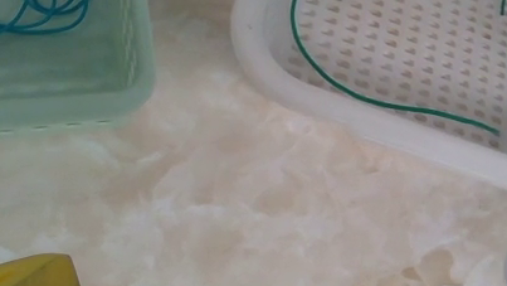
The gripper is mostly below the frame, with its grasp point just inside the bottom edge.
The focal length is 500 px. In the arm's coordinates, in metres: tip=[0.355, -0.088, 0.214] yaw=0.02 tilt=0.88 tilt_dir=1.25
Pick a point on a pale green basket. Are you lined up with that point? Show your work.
Pale green basket: at (135, 67)
Going straight down, the gripper lands at: (186, 284)
Gap right in the image ≈ -0.041 m
Gap up in the image ≈ 0.091 m
Image right, in the arm's axes = (cos(yaw), sin(yaw)) = (cos(0.02), sin(0.02)) = (1.000, 0.020)
Image up, in the arm's axes = (-sin(yaw), cos(yaw)) = (-0.020, 1.000)
Move = gap right * image right + gap up * image up = -0.041 * (1.000, 0.020) + 0.091 * (-0.020, 1.000) = (-0.043, 0.090) m
Goal = tip + move = (0.355, -0.088) + (-0.043, 0.090) = (0.312, 0.002) m
Distance to move = sqrt((-0.043)^2 + 0.090^2) = 0.100 m
Lined up (within 0.02 m)? 0.100 >= 0.02, so no
